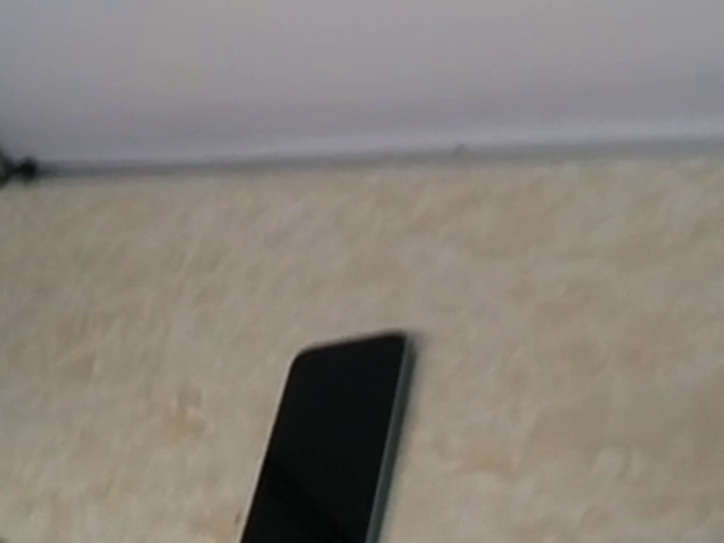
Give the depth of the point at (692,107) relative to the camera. 22.9 inches
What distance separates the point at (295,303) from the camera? 24.5 inches
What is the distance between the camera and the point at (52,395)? 26.2 inches
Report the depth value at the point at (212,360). 24.2 inches
